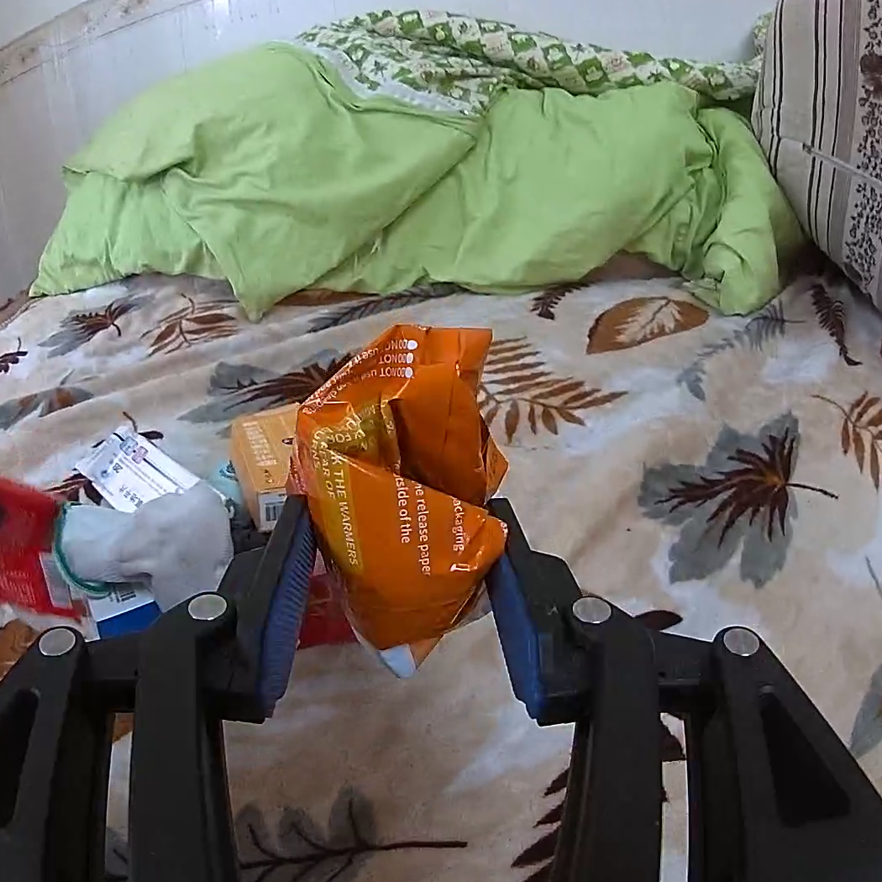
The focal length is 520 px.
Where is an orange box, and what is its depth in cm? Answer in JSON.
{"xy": [265, 436], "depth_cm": 28.7}
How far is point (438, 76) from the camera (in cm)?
58.6
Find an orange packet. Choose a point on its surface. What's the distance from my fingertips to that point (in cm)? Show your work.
Where the fingertips would meet: at (398, 515), depth ≈ 12.9 cm
Orange packet: at (401, 462), depth ≈ 10.8 cm
Ahead = object depth - fingertip depth = 10.8 - 12.9 = -2.1 cm
Right of the fingertips ≈ 0.0 cm
Down from the fingertips ≈ -1.8 cm
Distance = sqrt(ahead^2 + right^2 + down^2) = sqrt((-2.1)^2 + 0.0^2 + (-1.8)^2) = 2.8 cm
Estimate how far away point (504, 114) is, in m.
0.591
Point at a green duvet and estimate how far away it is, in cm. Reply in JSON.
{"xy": [382, 151], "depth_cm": 56.5}
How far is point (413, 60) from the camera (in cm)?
62.2
